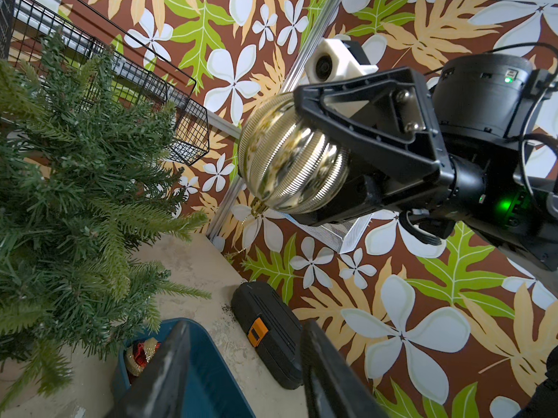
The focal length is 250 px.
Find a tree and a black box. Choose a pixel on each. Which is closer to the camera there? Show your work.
Tree: at (63, 280), depth ≈ 22.4 cm
Black box: at (258, 303), depth ≈ 62.8 cm
Compare the depths: 22.4 < 62.8
Closer: tree
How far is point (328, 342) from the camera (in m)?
0.080
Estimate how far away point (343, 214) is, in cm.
19.1
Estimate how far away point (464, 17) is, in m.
0.607
